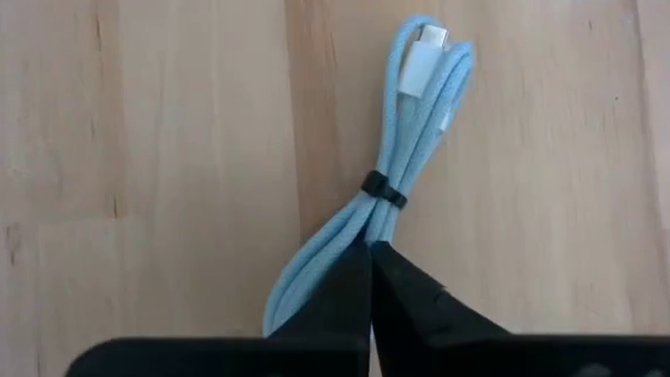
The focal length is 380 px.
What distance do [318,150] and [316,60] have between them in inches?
1.05

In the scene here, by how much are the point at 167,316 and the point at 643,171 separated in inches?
6.57

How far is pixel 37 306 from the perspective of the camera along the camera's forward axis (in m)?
0.09

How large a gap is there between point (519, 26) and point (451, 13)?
0.03m

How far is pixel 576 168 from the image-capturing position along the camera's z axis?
0.13 m

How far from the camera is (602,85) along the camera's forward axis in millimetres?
137

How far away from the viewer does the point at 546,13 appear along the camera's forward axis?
0.13 meters

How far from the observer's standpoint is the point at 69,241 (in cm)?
9.6

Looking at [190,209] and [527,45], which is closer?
[190,209]

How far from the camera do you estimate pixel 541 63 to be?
0.432 feet

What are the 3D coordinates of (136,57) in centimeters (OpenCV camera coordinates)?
(-5.3, -3.5, 10.2)

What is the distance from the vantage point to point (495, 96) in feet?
0.42

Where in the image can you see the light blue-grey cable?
(425, 93)

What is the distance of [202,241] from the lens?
0.10 metres

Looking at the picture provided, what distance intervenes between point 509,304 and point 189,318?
0.321ft

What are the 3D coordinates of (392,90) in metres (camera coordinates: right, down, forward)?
(0.017, -0.028, 0.110)

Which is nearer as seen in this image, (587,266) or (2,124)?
(2,124)
